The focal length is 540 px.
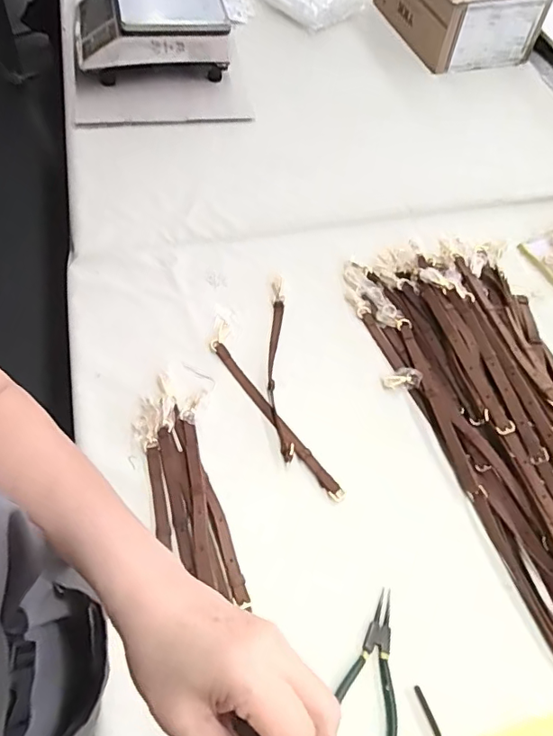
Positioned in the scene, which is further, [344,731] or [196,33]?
[196,33]

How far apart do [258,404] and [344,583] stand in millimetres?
265

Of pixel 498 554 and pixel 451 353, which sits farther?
pixel 451 353

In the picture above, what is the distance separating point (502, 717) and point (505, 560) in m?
0.176

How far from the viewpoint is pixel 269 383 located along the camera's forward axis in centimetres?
78.7

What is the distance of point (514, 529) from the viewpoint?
705 millimetres

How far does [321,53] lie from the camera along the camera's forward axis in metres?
1.281

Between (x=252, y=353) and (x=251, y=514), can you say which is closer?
(x=251, y=514)

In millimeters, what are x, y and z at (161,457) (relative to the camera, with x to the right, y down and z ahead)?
(-153, 119, 713)

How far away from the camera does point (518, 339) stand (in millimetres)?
794

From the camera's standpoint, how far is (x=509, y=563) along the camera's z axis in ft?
2.275

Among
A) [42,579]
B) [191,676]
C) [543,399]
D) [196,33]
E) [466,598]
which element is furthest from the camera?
[196,33]

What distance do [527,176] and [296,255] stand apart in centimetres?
69.8

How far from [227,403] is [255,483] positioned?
0.401ft

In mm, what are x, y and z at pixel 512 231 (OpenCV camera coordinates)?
(431, -249, 978)

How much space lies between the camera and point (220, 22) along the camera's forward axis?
1.040 m

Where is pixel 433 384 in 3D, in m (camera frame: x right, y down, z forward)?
(0.235, 0.025, 0.801)

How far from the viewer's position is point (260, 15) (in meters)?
1.311

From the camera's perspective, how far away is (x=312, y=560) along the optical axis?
0.680 meters

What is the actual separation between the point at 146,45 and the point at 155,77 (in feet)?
0.305

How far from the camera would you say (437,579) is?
67.4 cm

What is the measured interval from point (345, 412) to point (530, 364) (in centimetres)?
27.4

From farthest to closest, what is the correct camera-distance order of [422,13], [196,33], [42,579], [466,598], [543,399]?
[422,13], [196,33], [543,399], [466,598], [42,579]
